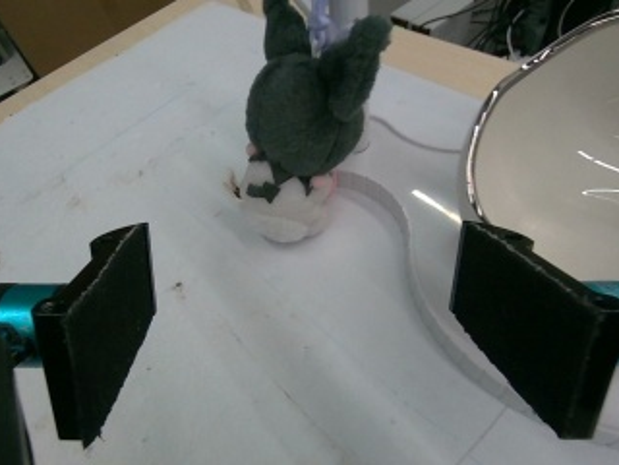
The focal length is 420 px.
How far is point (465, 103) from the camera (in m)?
0.301
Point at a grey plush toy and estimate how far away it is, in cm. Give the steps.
Pixel: (312, 90)
Edge pixels: (247, 115), (359, 134)
Size in pixels = sqrt((359 - 247)**2 + (134 - 115)**2) = 114 px
True size ~ 5.7 cm
Depth = focal length * true size / size in pixels = 420 * 5.7 / 114 = 21.0 cm
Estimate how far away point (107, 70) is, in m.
0.443
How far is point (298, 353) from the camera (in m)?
0.214
